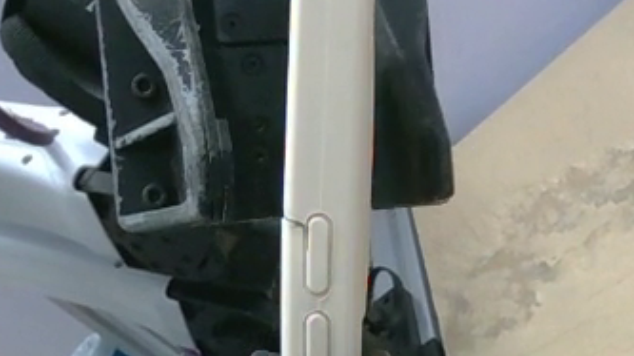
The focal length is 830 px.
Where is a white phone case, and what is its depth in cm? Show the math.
Position in the image: (326, 124)
Opposite edges: (284, 218), (368, 221)
Apparent size = √((368 − 284)² + (221 − 218)²) = 84 px
True size ≈ 1.2 cm
Depth = focal length × true size ÷ apparent size = 830 × 1.2 ÷ 84 = 11.9 cm
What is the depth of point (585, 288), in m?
0.45
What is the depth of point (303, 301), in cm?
11.9
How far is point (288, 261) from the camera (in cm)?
11.9
